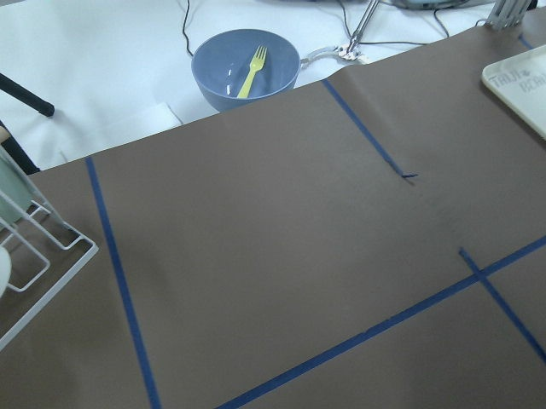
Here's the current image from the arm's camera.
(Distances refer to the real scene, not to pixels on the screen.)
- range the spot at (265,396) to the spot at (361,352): 0.112 meters
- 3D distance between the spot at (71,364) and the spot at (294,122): 0.423 meters
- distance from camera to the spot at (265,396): 0.411 meters
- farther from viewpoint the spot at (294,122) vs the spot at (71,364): The spot at (294,122)
